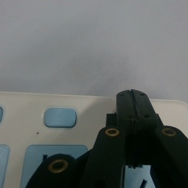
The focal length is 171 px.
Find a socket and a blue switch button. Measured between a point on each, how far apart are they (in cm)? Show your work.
Socket: at (35, 154), depth ~ 9.4 cm
Blue switch button: at (60, 117), depth ~ 10.2 cm
Difference in the image plane ~ 2.2 cm
Depth difference = 10.2 - 9.4 = 0.8 cm
Distance = sqrt(difference in the image plane**2 + depth difference**2) = sqrt(2.2**2 + 0.8**2) = 2.3 cm
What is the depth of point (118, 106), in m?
0.087
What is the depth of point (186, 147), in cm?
6.2
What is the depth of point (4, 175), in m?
0.088
